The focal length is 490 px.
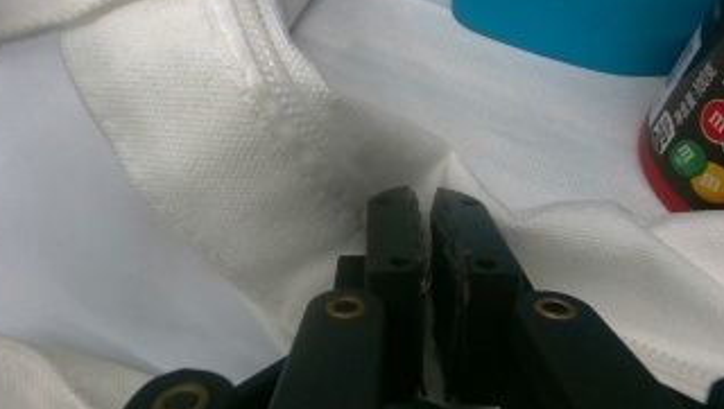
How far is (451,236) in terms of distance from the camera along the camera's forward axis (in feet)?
0.272

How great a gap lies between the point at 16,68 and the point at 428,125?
14.4 centimetres

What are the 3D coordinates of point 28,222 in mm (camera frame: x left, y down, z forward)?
(91, 5, 135)

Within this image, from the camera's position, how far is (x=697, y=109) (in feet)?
0.349

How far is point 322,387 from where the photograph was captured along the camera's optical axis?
56mm

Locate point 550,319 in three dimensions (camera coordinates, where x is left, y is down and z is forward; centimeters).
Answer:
(-2.6, 1.6, 6.7)

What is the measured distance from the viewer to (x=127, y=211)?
0.135m

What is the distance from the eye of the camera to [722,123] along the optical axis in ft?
0.330

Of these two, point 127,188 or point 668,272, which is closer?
point 668,272

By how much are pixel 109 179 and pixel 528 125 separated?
4.81 inches

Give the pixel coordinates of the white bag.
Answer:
(236, 143)

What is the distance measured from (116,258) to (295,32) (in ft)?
0.312

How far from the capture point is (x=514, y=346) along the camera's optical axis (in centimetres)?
6.9

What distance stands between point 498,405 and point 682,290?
43mm

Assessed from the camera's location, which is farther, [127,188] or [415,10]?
[415,10]

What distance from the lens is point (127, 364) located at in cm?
11.1

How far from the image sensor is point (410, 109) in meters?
0.150

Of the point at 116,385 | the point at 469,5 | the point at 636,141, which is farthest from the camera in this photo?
the point at 469,5
